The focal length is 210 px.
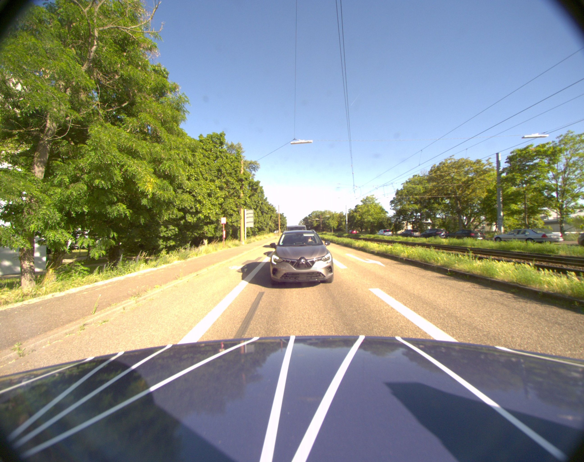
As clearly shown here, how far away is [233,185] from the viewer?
22851 mm

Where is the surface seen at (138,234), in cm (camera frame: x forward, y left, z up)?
(1011, 761, -8)

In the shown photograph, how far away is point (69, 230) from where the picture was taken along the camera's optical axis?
6952 mm

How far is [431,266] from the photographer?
7691 millimetres

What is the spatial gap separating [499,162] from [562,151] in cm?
515

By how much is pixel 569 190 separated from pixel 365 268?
111 feet

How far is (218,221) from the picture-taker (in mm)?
24082

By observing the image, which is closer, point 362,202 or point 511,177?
point 511,177

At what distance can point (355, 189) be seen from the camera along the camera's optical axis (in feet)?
88.8

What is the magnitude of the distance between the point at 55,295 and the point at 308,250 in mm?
7074

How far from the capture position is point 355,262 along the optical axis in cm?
1050

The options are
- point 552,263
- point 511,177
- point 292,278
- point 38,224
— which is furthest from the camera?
point 511,177

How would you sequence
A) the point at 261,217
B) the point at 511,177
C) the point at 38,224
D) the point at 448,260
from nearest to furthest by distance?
the point at 38,224
the point at 448,260
the point at 511,177
the point at 261,217

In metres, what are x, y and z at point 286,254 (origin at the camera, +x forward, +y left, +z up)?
(5.81, 0.19, -0.59)

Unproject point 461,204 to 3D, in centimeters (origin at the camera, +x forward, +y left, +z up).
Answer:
(3290, -2704, 457)

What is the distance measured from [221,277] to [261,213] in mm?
38865

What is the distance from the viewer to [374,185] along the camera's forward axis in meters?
27.0

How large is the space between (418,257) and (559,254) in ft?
24.9

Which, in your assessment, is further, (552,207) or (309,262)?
(552,207)

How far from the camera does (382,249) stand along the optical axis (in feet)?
41.7

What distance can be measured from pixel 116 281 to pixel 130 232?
3.30 meters

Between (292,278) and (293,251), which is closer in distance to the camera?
(292,278)

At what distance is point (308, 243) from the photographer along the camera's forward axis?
7.52 meters
